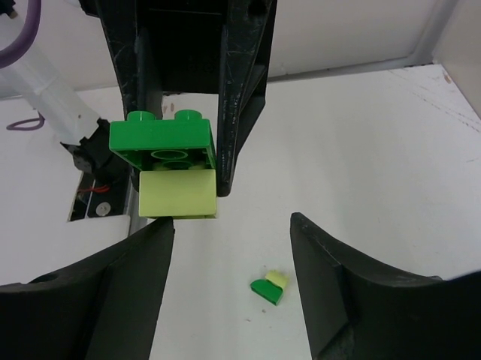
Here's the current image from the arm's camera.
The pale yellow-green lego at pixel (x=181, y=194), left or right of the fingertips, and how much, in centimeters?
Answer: I'd say 2.0 centimeters left.
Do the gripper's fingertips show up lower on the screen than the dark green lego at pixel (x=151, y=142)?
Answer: Yes.
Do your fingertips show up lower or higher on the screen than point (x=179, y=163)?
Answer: In the photo, the fingertips appear lower than point (x=179, y=163).
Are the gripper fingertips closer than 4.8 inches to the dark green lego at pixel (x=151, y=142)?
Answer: yes
